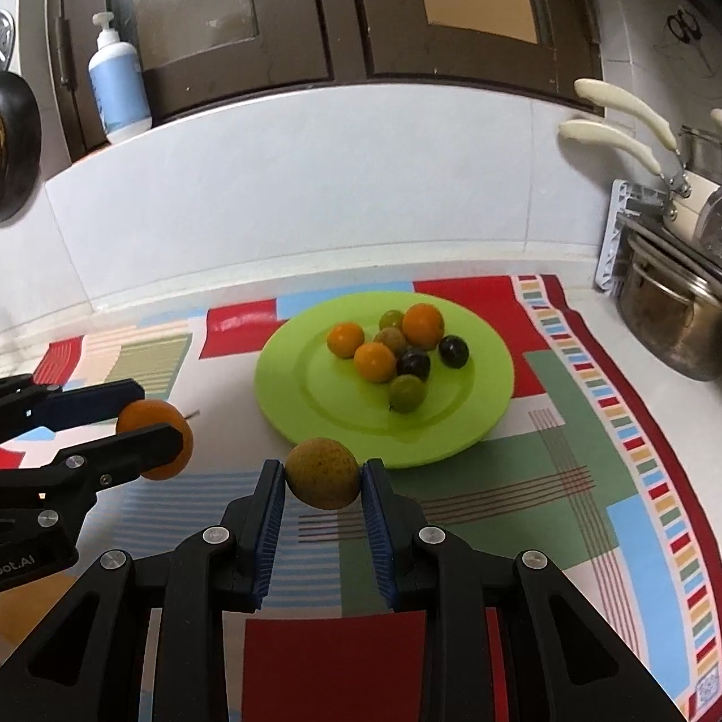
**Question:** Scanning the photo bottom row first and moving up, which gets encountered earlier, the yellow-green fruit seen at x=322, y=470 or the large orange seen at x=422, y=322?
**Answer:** the yellow-green fruit

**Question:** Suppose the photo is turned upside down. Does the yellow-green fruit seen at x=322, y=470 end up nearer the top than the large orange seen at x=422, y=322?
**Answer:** yes

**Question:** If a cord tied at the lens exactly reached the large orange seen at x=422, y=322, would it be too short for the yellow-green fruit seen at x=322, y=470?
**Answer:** no

